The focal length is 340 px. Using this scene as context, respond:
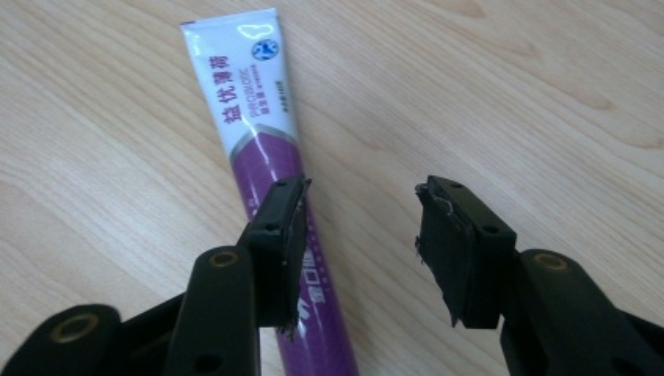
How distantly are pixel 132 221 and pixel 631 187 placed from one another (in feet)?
0.822

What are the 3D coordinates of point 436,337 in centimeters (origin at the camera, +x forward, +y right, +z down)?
(16.1, 5.0, 7.1)

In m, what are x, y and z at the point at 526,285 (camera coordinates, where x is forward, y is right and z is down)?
(0.064, 0.037, 0.019)

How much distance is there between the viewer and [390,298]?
0.162m

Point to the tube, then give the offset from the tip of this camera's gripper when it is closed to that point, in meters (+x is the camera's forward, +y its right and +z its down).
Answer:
[249, 102], offset (0.036, -0.044, -0.044)

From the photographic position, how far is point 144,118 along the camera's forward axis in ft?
0.543

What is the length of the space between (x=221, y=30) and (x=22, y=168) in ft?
0.375

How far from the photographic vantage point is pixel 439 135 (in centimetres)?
17.2

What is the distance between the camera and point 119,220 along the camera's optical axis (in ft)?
0.522

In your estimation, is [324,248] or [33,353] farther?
[324,248]

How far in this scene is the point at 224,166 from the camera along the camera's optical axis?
0.165 meters

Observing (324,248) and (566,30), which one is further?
(566,30)

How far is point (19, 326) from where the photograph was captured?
0.151m

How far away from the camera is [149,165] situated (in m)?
0.163

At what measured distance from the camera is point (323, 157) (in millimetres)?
168

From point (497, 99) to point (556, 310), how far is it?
0.479ft

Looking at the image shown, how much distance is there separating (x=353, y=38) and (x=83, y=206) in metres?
0.155

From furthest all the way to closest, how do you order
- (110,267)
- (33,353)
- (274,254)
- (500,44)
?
(500,44) → (110,267) → (274,254) → (33,353)
